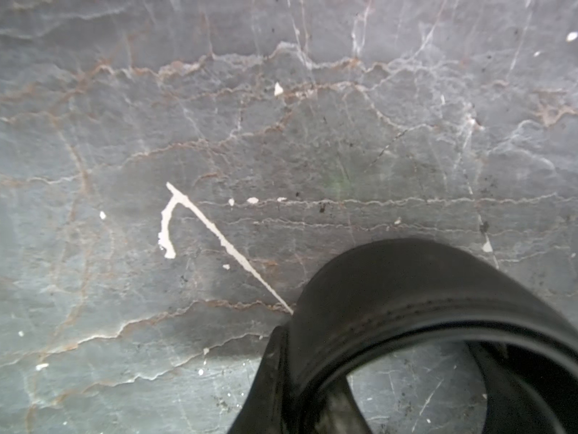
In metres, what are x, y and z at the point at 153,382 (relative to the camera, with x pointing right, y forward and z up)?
(-0.051, 0.097, -0.059)

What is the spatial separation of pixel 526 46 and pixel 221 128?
3.76 inches

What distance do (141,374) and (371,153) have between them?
0.112m

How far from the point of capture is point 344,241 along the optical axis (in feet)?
0.274

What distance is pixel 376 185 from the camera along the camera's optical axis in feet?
0.259

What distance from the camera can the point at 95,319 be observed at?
0.297 feet

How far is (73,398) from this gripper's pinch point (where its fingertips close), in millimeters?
88

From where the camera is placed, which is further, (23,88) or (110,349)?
(110,349)

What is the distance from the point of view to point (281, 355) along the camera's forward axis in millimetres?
75

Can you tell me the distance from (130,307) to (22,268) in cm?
3.6

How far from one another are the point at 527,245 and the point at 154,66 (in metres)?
0.135

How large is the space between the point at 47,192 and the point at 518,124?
0.496 ft

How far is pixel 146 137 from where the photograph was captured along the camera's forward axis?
7.6 cm

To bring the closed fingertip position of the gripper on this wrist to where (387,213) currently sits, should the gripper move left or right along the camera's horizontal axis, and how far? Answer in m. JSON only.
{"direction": "right", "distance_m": 0.028}

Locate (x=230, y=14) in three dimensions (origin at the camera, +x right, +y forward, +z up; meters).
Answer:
(-0.016, 0.068, 0.053)

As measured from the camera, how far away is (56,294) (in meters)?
0.088

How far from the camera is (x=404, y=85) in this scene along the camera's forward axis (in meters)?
0.071

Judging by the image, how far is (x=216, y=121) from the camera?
75mm

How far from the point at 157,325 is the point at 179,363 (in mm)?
17

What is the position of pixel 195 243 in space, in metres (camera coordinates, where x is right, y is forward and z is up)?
(-0.031, 0.084, -0.008)

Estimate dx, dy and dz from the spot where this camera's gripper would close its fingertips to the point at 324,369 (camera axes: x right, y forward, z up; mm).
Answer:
(4, -36, 13)

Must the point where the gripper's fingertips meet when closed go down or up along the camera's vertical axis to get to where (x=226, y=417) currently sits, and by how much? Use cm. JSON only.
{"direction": "down", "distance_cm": 2.7}

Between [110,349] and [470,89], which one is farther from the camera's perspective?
[110,349]

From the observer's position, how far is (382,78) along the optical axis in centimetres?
7.1

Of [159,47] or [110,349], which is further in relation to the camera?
[110,349]
